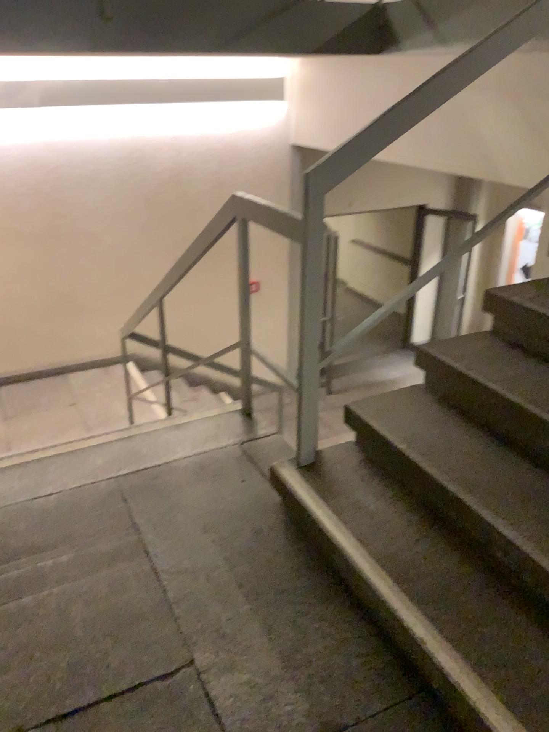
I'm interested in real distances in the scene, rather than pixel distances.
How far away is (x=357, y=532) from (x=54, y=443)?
131 centimetres

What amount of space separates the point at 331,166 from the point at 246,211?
544mm

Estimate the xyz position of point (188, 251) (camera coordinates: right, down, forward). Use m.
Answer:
(-0.37, -0.47, 2.69)

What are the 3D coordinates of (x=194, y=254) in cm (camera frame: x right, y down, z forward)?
(-34, -45, 265)

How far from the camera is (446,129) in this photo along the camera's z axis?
15.1 feet

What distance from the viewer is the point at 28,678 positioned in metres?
1.50

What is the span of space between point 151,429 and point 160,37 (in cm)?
273

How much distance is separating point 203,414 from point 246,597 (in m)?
1.09

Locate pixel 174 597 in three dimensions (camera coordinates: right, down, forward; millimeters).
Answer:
(-280, 678, 1733)

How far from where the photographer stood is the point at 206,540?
6.37 feet

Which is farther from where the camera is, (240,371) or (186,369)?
(186,369)

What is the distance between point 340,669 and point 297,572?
1.14 feet

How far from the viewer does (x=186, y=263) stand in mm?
2779

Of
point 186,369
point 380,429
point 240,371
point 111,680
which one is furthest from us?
point 186,369

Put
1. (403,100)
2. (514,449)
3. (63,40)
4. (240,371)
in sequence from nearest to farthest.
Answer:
(403,100) < (514,449) < (240,371) < (63,40)

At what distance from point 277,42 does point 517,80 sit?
164 cm

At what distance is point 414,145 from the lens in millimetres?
4785

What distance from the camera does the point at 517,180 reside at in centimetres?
427

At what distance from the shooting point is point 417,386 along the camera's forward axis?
2.23 meters

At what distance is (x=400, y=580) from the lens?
5.16 ft

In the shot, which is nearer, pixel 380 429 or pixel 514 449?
pixel 514 449

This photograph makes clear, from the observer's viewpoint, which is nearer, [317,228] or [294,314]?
[317,228]

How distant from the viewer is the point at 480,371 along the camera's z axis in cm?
191
